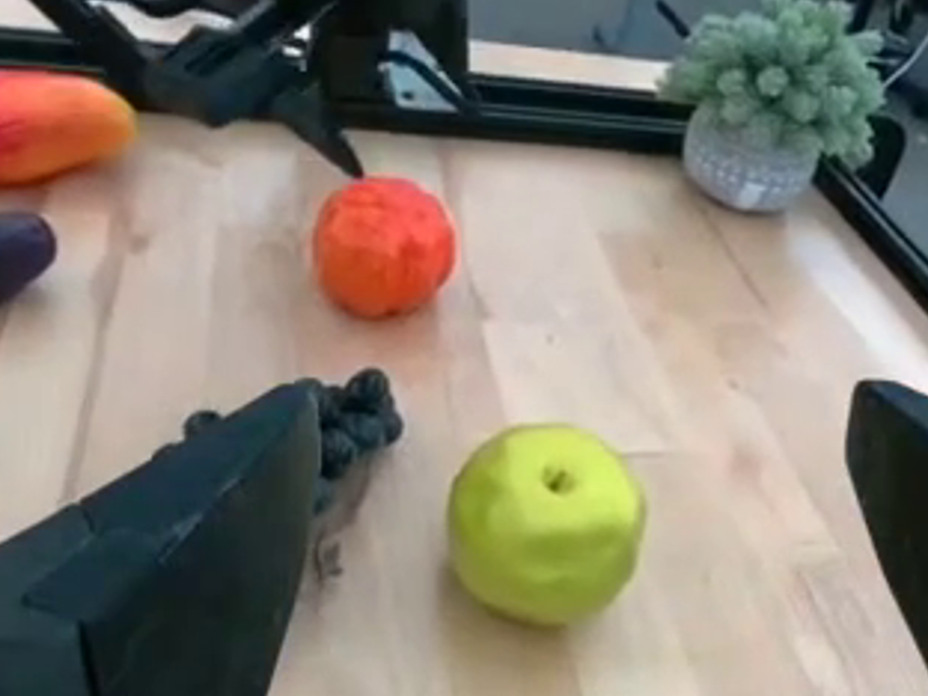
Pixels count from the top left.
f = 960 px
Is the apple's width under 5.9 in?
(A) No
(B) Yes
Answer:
B
